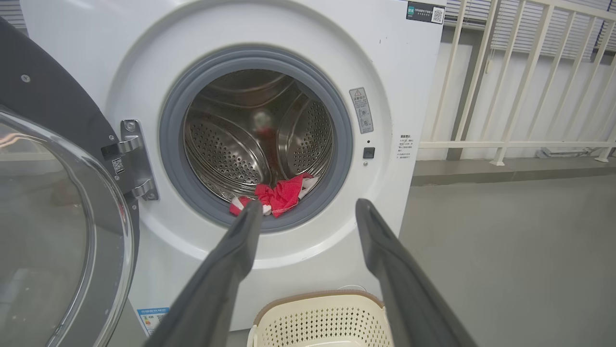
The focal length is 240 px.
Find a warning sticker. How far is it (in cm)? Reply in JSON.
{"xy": [358, 93], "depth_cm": 41.4}
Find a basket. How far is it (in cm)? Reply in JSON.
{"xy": [332, 318], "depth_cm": 58.0}
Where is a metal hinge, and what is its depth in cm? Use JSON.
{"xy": [129, 147], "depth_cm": 35.7}
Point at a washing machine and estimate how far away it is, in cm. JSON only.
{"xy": [251, 93], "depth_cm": 71.8}
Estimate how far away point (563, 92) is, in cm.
155.9
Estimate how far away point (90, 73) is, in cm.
31.6
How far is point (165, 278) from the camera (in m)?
0.477
